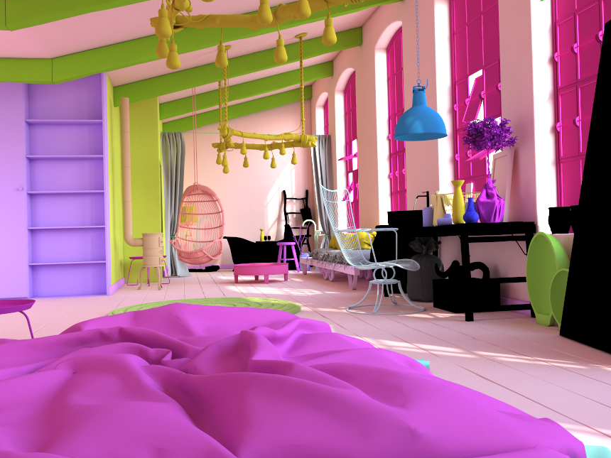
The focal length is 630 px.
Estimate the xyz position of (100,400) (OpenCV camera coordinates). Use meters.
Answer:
(-0.50, 0.41, 1.51)

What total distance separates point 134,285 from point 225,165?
2.49m

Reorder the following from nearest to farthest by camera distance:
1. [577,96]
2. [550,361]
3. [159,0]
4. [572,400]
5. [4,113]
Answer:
[572,400] < [550,361] < [577,96] < [159,0] < [4,113]

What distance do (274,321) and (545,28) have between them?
4.13 metres

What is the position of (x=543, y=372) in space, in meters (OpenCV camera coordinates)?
(1.26, 0.76, 3.36)

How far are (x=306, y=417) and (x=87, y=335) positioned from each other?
108 centimetres

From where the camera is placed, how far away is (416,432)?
1.33 m

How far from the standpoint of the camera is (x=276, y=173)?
1430 centimetres

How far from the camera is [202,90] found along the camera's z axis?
11609 mm

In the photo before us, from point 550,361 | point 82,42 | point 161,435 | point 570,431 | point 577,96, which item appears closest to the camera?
point 161,435

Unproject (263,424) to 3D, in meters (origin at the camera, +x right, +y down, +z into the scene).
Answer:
(-0.09, 0.40, 1.29)

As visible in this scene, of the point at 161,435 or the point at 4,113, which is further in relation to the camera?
the point at 4,113

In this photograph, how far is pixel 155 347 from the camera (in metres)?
2.08

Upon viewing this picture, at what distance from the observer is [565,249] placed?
5.03 metres

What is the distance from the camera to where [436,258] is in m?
6.81

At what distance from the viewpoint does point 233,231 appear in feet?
46.3

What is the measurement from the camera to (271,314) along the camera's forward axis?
2.70 meters

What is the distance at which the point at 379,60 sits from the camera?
9742 millimetres

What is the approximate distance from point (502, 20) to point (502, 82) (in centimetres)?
56

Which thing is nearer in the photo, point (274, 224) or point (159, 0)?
point (159, 0)

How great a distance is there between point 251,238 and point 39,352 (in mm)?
12149

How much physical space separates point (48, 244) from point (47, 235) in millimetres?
125

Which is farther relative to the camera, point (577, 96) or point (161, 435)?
point (577, 96)
